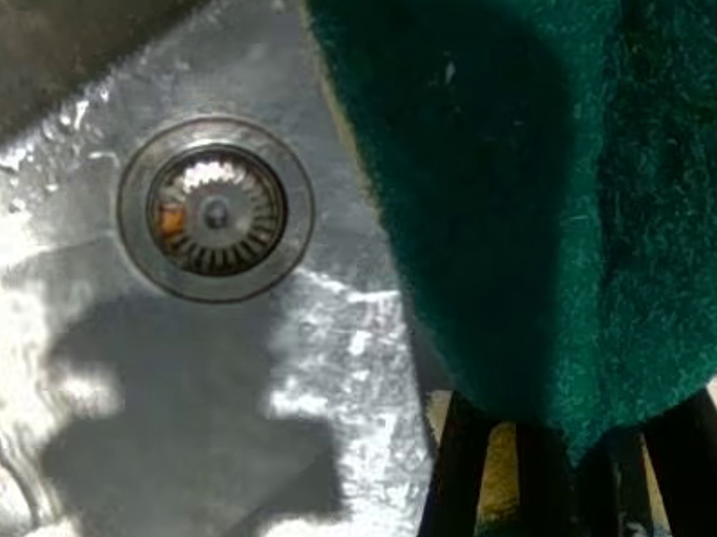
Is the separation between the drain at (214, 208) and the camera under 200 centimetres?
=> Yes
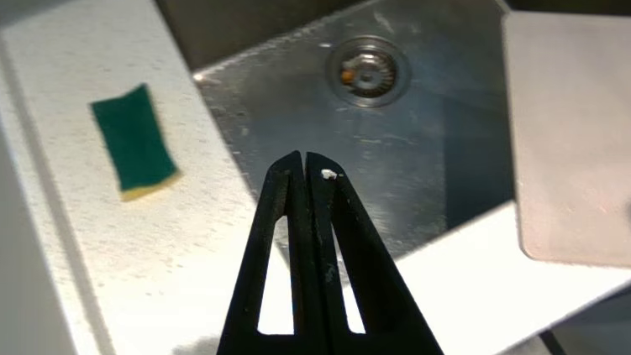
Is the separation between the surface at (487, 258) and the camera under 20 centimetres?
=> No
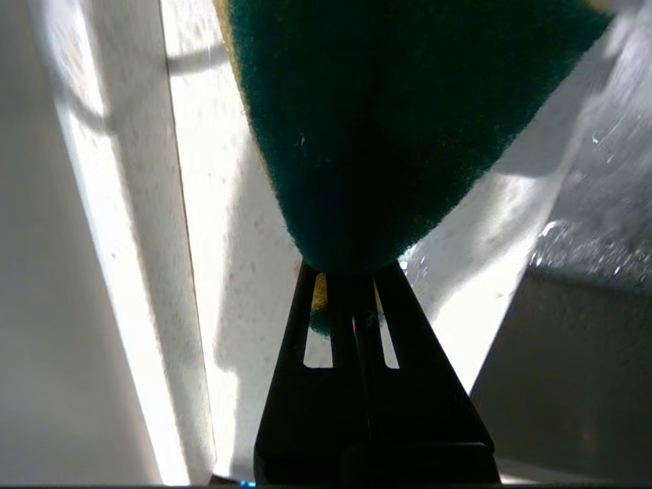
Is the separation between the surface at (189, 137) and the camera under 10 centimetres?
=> No
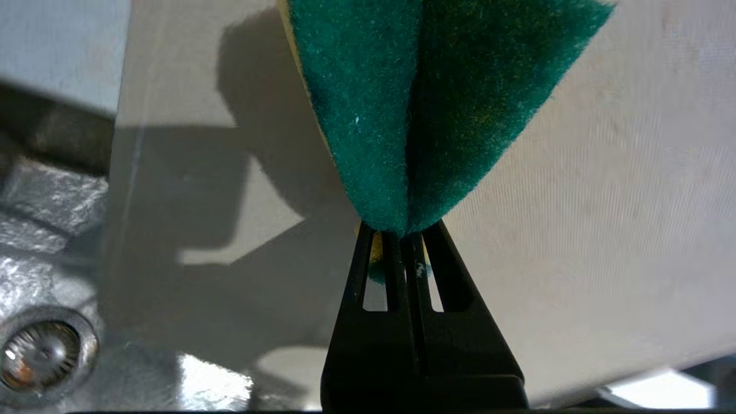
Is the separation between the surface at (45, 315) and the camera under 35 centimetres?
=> No
